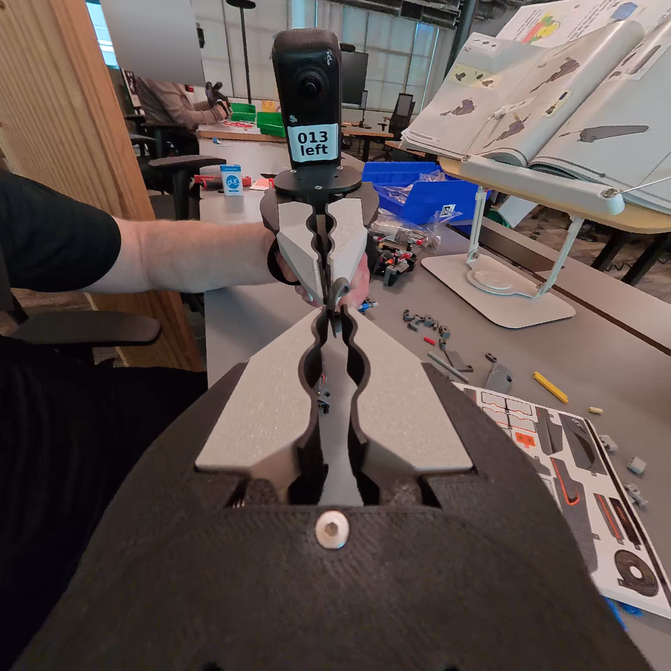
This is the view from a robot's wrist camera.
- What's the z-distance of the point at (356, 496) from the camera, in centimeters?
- Estimated at 21.7 cm.
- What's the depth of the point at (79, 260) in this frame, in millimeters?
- About 324 mm from the camera.
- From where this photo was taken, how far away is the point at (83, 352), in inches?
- It's 21.4 in away.
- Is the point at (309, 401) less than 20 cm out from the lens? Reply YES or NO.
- YES.
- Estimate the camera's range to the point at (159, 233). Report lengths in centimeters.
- Around 37.7 cm.
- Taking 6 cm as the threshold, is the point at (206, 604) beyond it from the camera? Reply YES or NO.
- NO.
